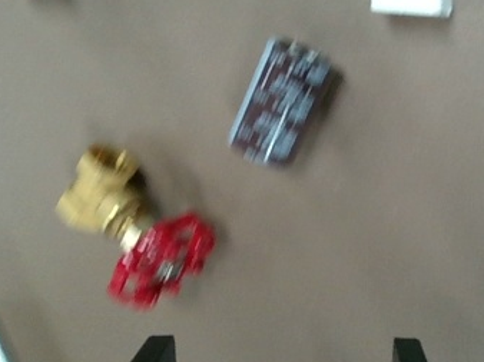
Starting above the red handwheel valve, does the gripper need to move right in the image to reach the dark brown electrolytic capacitor? yes
For someone standing behind the camera and facing the same way, is the red handwheel valve to their right or left of the dark brown electrolytic capacitor? left
